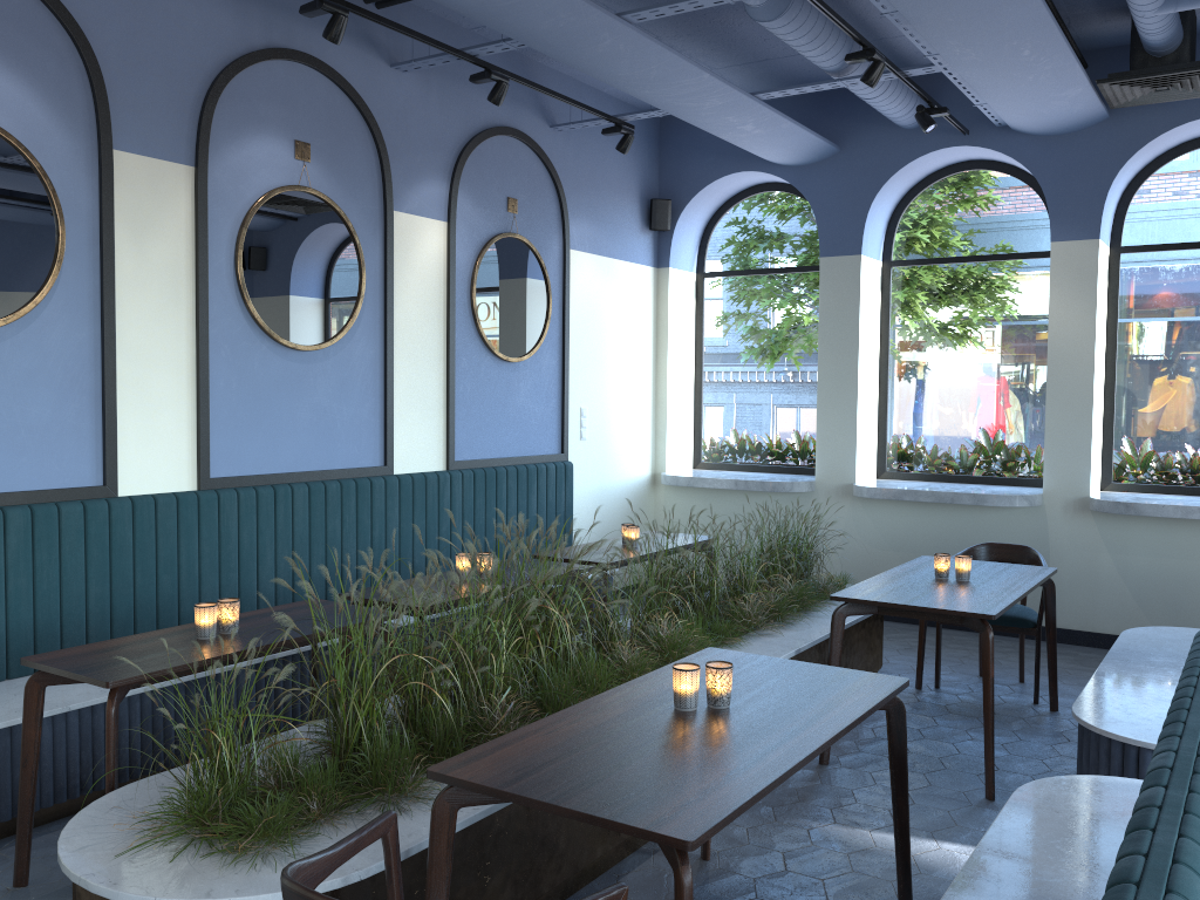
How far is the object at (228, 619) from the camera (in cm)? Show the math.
Edges: (229, 598), (229, 636)
True span ≈ 13.8 cm
Apparent span = 636 - 598 = 38 px
Focal length ≈ 1040 px
Depth = focal length · true span / apparent span = 1040 · 13.8 / 38 = 377.7 cm
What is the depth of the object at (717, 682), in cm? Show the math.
Edges: (719, 660), (719, 709)
True span ≈ 13.6 cm
Apparent span = 709 - 660 = 49 px
Depth = focal length · true span / apparent span = 1040 · 13.6 / 49 = 288.7 cm
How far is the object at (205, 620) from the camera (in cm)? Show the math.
Edges: (206, 602), (206, 641)
True span ≈ 13.6 cm
Apparent span = 641 - 602 = 39 px
Depth = focal length · true span / apparent span = 1040 · 13.6 / 39 = 362.7 cm
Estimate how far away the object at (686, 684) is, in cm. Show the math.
Edges: (686, 662), (686, 712)
True span ≈ 13.7 cm
Apparent span = 712 - 662 = 50 px
Depth = focal length · true span / apparent span = 1040 · 13.7 / 50 = 285.0 cm
